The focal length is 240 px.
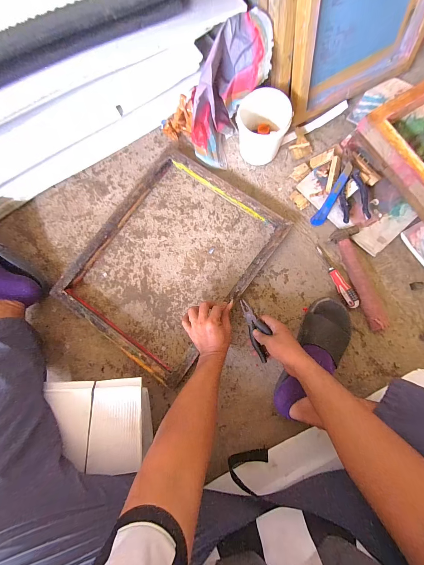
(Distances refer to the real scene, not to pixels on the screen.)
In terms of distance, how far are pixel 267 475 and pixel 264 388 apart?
17.0 centimetres

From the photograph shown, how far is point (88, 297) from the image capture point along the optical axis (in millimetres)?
642

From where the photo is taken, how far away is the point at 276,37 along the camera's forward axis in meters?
0.535

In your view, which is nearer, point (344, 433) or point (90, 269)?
point (344, 433)

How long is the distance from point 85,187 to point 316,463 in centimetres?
86.8

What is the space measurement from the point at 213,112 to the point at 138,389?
670 millimetres

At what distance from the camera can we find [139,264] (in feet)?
2.136

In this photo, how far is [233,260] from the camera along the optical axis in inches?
25.46

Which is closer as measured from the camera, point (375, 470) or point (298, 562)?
point (298, 562)

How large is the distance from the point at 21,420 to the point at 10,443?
0.034m

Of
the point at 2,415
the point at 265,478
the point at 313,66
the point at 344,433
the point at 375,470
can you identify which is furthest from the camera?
the point at 313,66

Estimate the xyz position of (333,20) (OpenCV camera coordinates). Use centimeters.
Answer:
(25.9, -56.0, 52.0)

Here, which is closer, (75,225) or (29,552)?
(29,552)

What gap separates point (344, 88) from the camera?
636 mm

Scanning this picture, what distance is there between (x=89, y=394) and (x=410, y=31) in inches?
43.07

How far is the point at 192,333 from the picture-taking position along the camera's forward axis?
554 mm

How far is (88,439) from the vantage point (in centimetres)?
46.8

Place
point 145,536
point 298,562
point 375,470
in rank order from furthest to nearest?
1. point 375,470
2. point 298,562
3. point 145,536

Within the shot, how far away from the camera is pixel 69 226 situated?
2.180ft

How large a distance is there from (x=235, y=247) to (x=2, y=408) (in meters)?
0.581

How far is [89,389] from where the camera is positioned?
489mm

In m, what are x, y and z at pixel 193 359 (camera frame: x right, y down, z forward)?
(-0.044, 0.181, 0.575)

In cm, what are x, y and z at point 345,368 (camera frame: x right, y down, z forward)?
(32.1, 20.8, 58.6)
